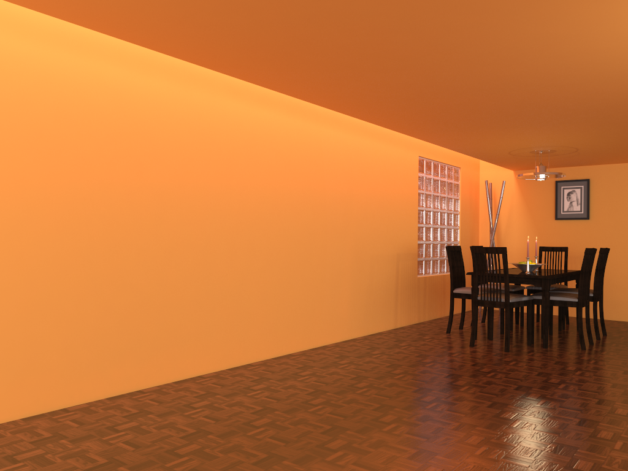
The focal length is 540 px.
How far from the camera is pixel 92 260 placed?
109 inches

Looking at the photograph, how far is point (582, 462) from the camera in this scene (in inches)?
81.6

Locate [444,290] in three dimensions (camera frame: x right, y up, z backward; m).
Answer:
(1.46, -0.61, -6.08)

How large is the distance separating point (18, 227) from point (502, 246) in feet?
18.4

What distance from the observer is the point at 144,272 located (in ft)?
9.86

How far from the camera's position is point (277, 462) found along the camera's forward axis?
2039 mm

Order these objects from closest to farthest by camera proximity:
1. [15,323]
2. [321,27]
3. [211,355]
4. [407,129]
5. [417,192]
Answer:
[321,27]
[15,323]
[211,355]
[407,129]
[417,192]

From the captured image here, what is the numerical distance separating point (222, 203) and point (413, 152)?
265 centimetres

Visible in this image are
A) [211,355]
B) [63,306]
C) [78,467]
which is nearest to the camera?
[78,467]

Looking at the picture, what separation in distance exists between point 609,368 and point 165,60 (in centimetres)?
343

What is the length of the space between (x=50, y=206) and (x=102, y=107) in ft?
1.92

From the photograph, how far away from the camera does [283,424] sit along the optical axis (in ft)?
8.07

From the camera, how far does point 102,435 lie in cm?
229

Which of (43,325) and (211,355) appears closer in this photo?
(43,325)

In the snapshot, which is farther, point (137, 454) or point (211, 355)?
point (211, 355)

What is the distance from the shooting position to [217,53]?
2.57 m

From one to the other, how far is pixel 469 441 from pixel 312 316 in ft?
6.70

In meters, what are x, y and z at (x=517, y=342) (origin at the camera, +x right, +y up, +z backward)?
(1.70, -0.90, -4.56)

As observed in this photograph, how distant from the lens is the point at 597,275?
15.6ft

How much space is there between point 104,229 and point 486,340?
3259 mm

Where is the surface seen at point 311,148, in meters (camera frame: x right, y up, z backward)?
(-0.02, 0.67, -4.17)

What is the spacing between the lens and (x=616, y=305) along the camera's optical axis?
19.5 ft
